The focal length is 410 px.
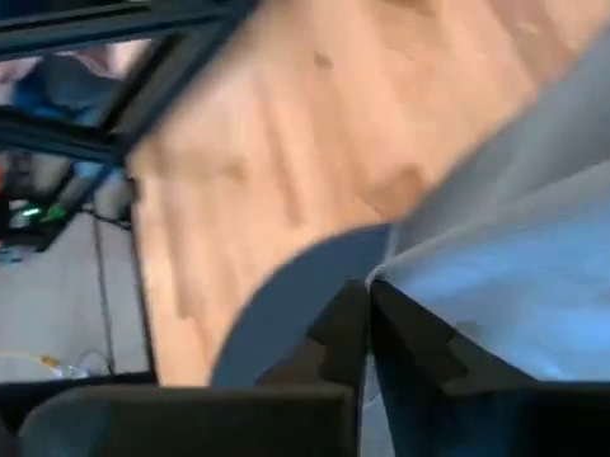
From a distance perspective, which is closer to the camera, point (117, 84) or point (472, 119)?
point (472, 119)

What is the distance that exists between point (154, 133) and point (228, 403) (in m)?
0.452

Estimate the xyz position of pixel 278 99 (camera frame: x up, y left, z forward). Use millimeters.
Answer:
(97, 19, 314)

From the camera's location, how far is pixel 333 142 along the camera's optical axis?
0.893ft

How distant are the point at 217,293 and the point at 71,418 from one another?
0.315 m

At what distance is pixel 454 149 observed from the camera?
21.4 cm

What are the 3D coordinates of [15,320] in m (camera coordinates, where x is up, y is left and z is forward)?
(-0.623, 1.948, 2.899)

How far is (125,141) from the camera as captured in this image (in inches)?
17.97

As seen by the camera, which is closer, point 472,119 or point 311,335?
point 311,335

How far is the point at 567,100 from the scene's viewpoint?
0.174 m

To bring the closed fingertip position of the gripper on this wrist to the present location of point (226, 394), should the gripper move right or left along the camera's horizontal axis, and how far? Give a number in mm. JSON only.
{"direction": "left", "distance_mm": 24}

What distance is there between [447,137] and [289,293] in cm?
14.6

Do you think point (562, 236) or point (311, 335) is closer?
point (311, 335)

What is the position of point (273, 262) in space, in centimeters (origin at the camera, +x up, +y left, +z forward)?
(-2.4, 2.2, 30.2)

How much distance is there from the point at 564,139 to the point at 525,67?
44 mm

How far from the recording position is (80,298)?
2338 millimetres

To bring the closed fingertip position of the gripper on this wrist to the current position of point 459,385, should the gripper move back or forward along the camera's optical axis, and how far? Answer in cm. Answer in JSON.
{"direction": "back", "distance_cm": 5.2}

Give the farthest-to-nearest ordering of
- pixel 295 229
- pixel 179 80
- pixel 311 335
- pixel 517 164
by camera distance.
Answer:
pixel 179 80 > pixel 295 229 > pixel 517 164 > pixel 311 335

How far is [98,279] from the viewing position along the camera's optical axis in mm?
2209

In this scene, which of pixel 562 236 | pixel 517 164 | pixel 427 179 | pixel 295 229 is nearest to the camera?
pixel 562 236

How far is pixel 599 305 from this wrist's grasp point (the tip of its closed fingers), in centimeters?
11.0

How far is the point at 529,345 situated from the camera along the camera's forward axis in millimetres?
168

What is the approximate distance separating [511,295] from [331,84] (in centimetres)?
18.2

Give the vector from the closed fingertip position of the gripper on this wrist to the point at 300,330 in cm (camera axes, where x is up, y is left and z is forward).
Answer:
(-4.9, 2.0, 16.8)

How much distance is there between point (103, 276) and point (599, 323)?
234.8cm

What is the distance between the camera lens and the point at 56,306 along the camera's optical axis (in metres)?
2.522

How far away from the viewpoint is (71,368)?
2.312 m
